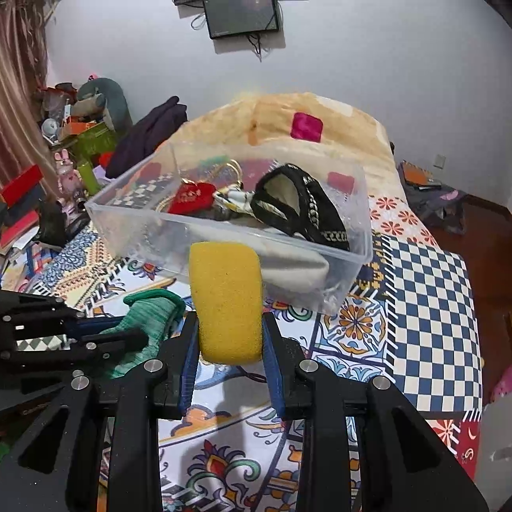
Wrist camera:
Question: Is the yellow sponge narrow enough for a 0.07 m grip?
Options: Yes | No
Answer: Yes

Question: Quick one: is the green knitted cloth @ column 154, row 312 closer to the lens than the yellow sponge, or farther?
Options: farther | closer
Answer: farther

